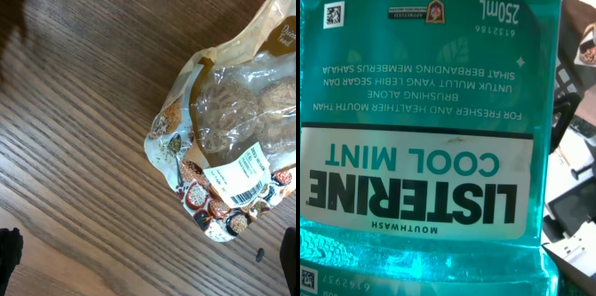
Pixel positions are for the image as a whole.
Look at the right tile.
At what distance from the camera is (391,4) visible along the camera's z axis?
0.221ft

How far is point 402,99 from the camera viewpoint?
0.068m

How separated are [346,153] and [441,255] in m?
0.034

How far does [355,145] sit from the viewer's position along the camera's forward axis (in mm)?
69

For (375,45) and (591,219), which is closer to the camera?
(375,45)

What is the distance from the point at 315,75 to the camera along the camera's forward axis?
72 millimetres

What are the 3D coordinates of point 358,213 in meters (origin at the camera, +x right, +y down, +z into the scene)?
(-0.022, 0.016, 0.069)

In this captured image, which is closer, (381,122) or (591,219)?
(381,122)

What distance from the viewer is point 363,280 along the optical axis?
0.063 metres

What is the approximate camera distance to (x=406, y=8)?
67mm

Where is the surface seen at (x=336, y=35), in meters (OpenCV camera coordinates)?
(-0.028, -0.029, 0.070)

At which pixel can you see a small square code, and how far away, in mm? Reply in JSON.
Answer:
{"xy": [334, 15], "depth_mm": 70}

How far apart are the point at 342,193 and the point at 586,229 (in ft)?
1.834

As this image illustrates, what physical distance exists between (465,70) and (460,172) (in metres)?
0.024

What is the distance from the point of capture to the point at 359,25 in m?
0.069

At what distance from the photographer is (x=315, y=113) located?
0.237 ft
